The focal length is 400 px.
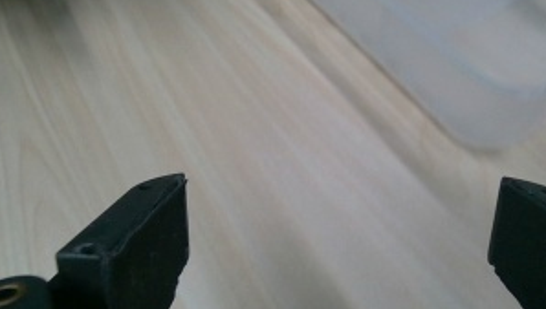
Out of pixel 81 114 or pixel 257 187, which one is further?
pixel 81 114

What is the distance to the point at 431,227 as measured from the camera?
172 mm

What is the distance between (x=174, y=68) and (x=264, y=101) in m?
0.06

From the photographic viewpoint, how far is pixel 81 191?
7.87 inches

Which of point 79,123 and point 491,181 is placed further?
point 79,123

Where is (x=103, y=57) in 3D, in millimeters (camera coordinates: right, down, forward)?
(-104, -60, 255)

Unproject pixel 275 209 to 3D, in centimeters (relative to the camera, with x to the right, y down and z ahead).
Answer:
(0.2, 2.6, 18.4)

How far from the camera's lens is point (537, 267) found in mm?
77

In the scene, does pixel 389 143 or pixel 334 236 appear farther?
pixel 389 143

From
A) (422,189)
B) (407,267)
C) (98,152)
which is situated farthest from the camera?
(98,152)

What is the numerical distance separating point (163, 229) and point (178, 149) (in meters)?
0.13

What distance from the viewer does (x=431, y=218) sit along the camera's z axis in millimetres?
174

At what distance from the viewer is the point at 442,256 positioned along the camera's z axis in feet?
0.54

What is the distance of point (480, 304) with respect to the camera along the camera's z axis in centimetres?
15.2

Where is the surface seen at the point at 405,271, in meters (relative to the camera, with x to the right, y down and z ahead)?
(0.056, 0.049, 0.162)

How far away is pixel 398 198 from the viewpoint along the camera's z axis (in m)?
0.18

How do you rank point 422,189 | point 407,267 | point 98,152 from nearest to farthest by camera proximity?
point 407,267 → point 422,189 → point 98,152

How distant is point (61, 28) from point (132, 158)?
129mm

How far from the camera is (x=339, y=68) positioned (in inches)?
9.17

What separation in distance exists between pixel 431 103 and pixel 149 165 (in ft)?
0.48

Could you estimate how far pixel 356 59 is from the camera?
0.24 meters

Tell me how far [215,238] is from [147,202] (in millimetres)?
101

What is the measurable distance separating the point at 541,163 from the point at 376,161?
0.08 metres
